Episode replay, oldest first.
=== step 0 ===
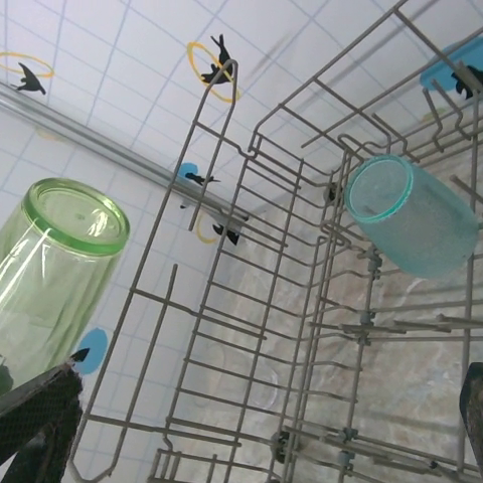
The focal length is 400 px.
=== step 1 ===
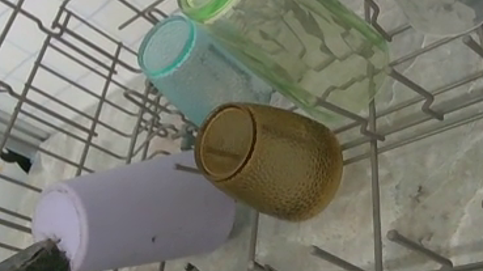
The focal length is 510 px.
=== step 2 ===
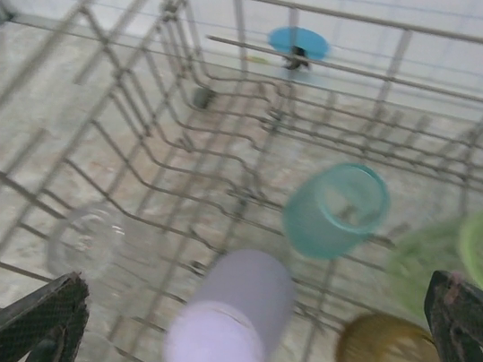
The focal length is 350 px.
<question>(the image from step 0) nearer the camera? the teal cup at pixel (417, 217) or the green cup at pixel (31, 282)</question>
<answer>The green cup, I think.</answer>
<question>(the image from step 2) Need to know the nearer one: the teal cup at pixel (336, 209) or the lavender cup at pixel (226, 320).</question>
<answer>Looks like the lavender cup.</answer>
